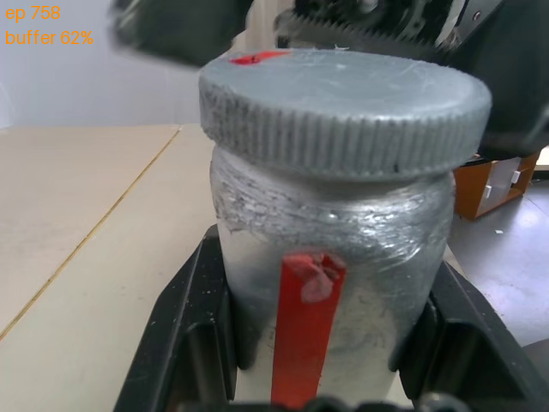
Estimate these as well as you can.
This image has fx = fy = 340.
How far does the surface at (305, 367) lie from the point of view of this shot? Looks like 0.063 m.
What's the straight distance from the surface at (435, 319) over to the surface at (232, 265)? They're about 0.038 m apart.
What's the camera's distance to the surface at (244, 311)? It's about 0.063 m away.
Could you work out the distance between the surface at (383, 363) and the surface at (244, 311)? The distance is about 0.029 m.
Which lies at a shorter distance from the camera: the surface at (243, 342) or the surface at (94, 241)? The surface at (243, 342) is the nearer one.
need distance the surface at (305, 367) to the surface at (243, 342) The distance is about 0.013 m.
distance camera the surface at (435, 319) The surface at (435, 319) sits about 0.061 m away.
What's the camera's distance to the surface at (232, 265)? Around 0.062 m.
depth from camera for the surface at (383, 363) 0.066 m from the camera.
